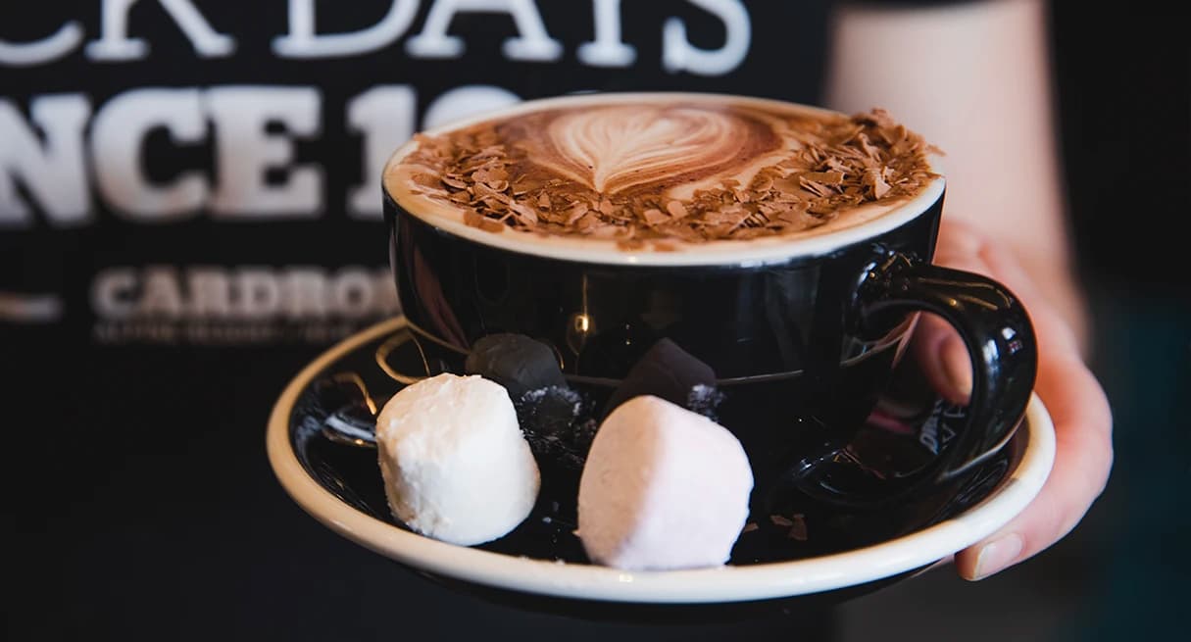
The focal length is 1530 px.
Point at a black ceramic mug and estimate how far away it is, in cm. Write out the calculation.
Position in the image: (726, 319)
Endpoints: (393, 261), (1031, 370)
Apparent size = √((1031 - 393)² + (370 - 261)²) = 647 px
True size ≈ 11.4 cm
Depth = focal length × true size / apparent size = 1530 × 11.4 / 647 = 27.0 cm
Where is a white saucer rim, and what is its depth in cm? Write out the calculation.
Position in the image: (653, 584)
Endpoints: (283, 488), (1010, 518)
Apparent size = √((1010 - 283)² + (518 - 488)²) = 728 px
True size ≈ 11.9 cm
Depth = focal length × true size / apparent size = 1530 × 11.9 / 728 = 25.0 cm
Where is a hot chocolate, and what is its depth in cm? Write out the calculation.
Position in the image: (663, 172)
Endpoints: (386, 176), (929, 167)
Apparent size = √((929 - 386)² + (176 - 167)²) = 543 px
True size ≈ 10.8 cm
Depth = focal length × true size / apparent size = 1530 × 10.8 / 543 = 30.4 cm
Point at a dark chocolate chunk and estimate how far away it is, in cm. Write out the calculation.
Position in the image: (665, 376)
Endpoints: (609, 398), (711, 370)
Apparent size = √((711 - 609)² + (398 - 370)²) = 106 px
True size ≈ 1.9 cm
Depth = focal length × true size / apparent size = 1530 × 1.9 / 106 = 27.4 cm
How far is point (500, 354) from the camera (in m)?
0.279
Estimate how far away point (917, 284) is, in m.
0.267
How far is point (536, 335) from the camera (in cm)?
27.3
